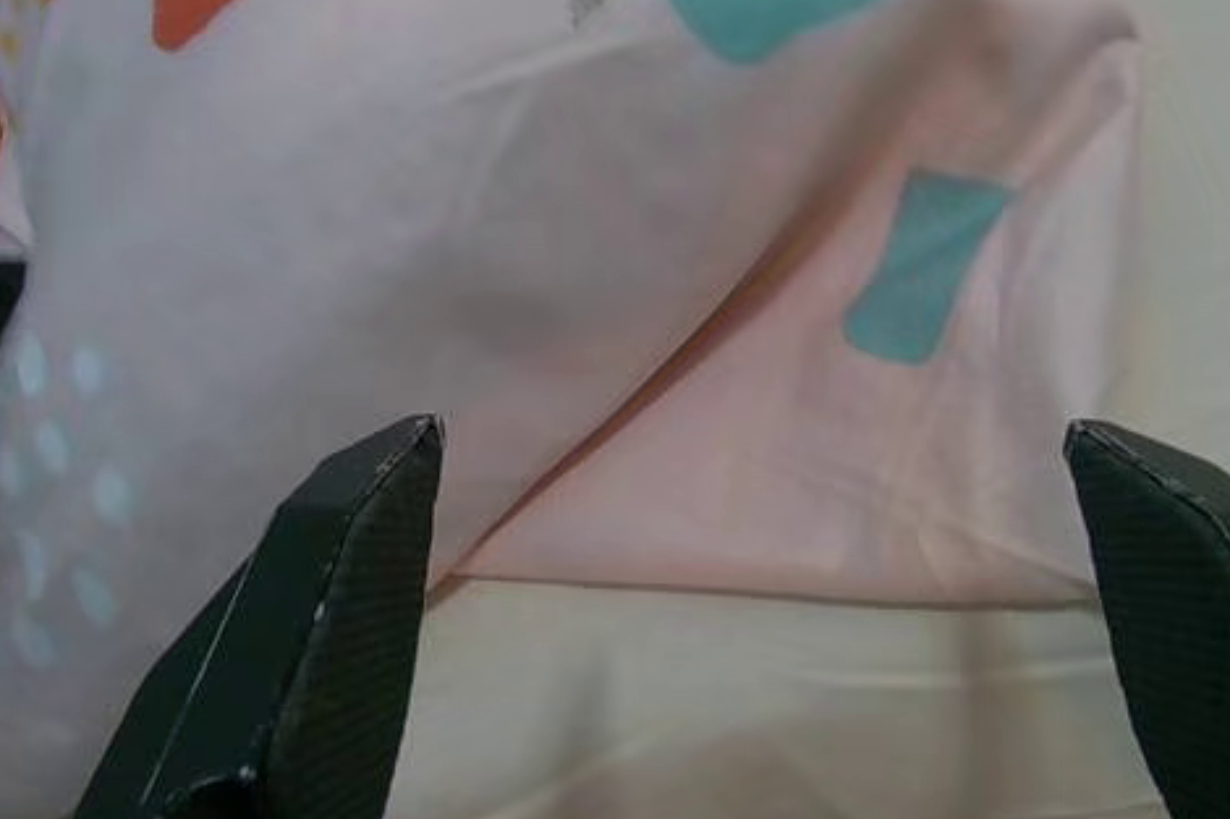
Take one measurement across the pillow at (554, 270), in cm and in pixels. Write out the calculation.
Physical size ≈ 24.4 cm
Endpoints: (30, 270), (1118, 270)
Size in the image = 1118 − 30 = 1088 px
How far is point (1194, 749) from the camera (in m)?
0.087
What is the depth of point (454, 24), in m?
0.213
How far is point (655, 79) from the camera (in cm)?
19.5
